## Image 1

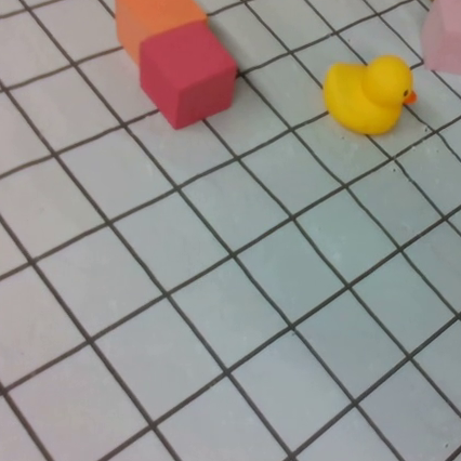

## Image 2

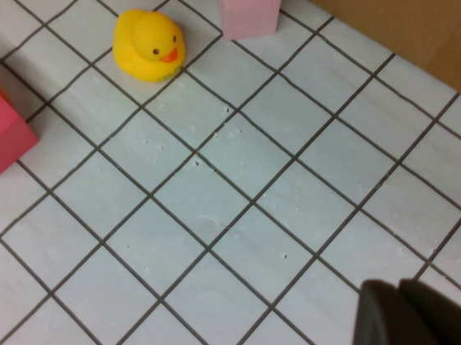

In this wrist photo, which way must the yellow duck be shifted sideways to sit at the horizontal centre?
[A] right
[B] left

A

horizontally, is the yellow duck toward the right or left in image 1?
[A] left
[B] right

B

